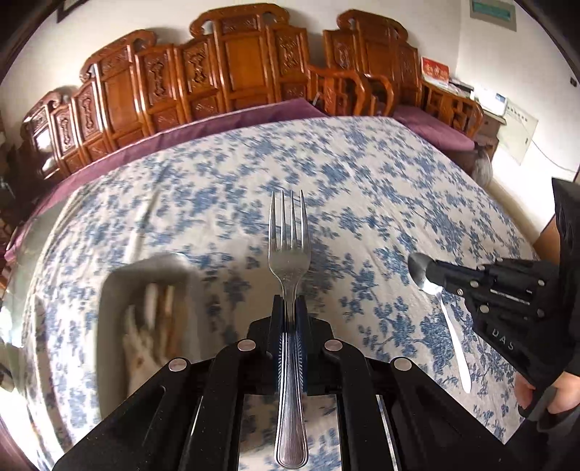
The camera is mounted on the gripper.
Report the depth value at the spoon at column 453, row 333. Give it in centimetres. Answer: 19.1 cm, roughly.
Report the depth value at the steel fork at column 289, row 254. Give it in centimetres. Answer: 15.2 cm.
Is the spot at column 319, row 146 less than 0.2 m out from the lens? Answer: no
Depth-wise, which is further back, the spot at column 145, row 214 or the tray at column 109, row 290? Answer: Farther: the spot at column 145, row 214
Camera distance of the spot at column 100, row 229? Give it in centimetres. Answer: I'd estimate 31.8 cm.
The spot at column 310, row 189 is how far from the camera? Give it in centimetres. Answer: Depth: 34.8 cm.
